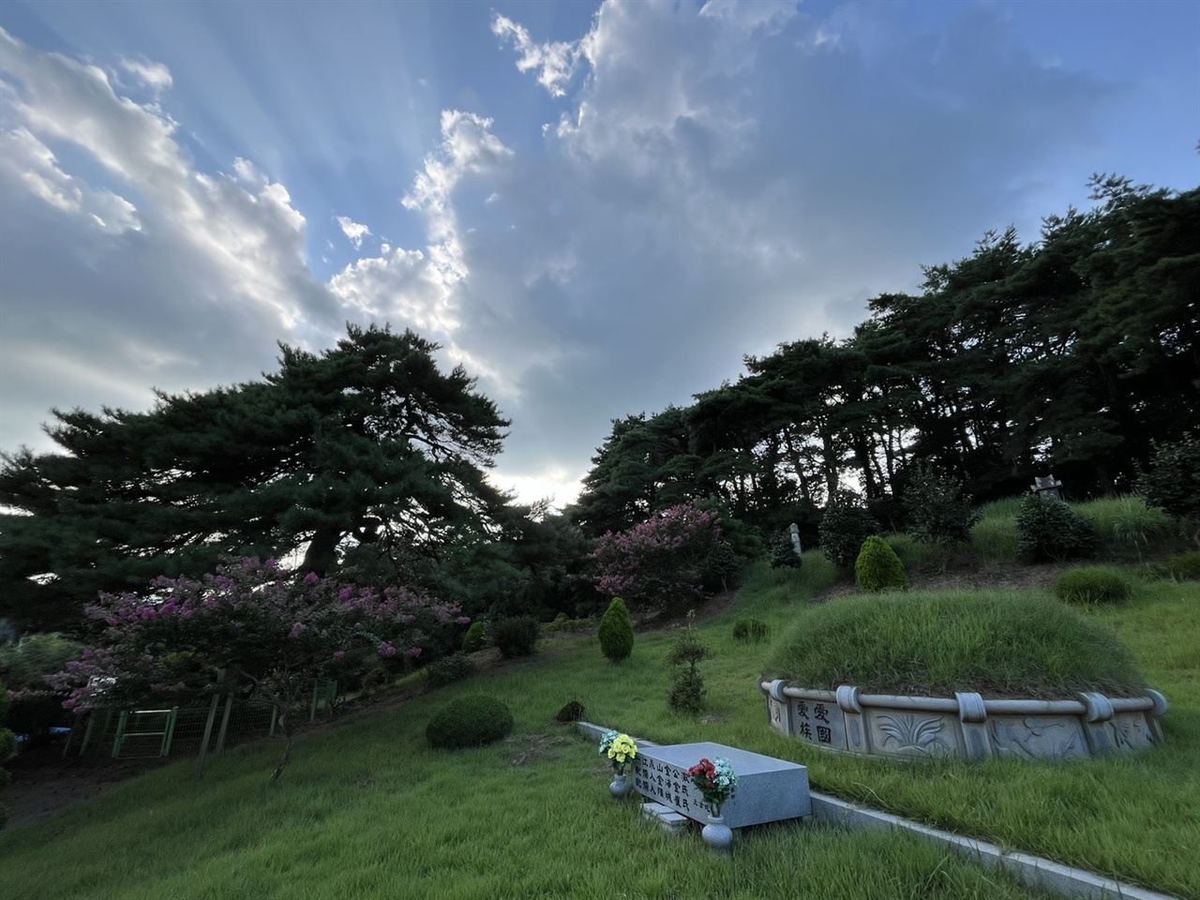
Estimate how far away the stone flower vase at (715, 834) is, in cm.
324.4
